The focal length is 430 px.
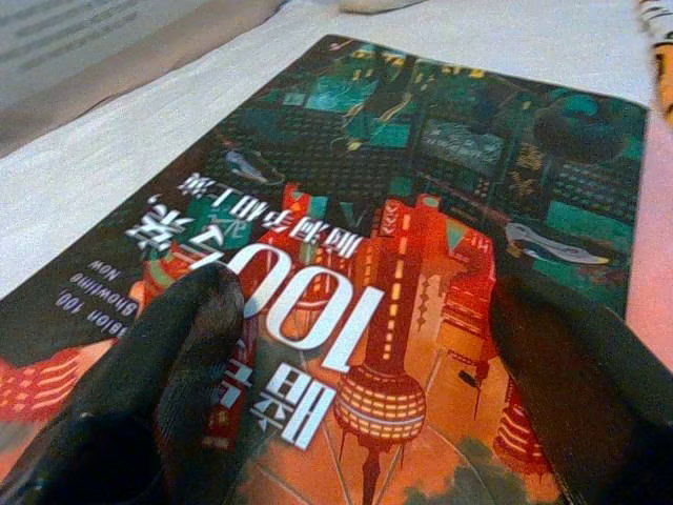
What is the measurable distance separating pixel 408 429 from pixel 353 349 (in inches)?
0.83

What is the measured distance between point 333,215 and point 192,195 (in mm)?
45

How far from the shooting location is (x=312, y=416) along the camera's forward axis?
0.305 ft

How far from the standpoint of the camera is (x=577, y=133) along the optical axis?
0.149 m

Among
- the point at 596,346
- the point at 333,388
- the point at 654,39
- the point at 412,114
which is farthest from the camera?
the point at 654,39

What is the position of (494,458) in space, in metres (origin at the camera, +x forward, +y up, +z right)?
(0.087, -0.042, 0.032)

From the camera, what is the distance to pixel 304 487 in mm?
85

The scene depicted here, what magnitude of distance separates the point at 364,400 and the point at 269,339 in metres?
0.027

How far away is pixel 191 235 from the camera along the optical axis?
12.5 centimetres

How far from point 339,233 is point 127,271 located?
59 millimetres

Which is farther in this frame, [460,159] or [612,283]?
[460,159]

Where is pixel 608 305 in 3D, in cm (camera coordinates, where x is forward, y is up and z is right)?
(10.9, -1.4, 6.9)

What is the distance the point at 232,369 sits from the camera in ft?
0.329

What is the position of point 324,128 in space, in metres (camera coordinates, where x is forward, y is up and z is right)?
(0.156, 0.044, -0.004)

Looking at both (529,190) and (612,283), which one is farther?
(529,190)

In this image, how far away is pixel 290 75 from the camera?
0.179 m

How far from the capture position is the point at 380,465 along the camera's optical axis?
8.9cm

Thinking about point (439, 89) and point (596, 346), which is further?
point (439, 89)

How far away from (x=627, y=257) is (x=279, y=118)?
0.121 metres

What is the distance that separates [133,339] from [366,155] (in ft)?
0.324

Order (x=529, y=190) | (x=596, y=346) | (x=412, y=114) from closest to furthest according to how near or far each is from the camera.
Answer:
(x=596, y=346)
(x=529, y=190)
(x=412, y=114)

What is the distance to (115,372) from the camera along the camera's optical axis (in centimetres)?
6.2

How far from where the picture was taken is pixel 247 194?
0.135 metres
